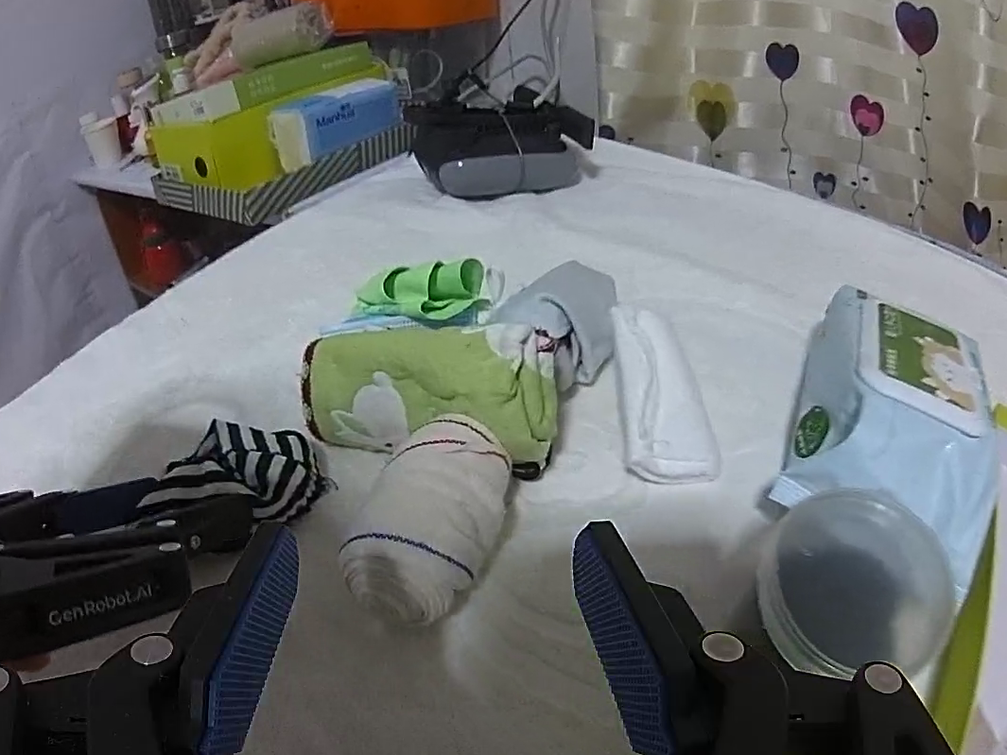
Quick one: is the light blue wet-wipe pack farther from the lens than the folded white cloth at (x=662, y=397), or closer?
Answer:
Closer
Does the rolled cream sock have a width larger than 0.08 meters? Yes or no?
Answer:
No
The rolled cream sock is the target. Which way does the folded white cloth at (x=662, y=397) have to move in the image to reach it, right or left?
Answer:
Left
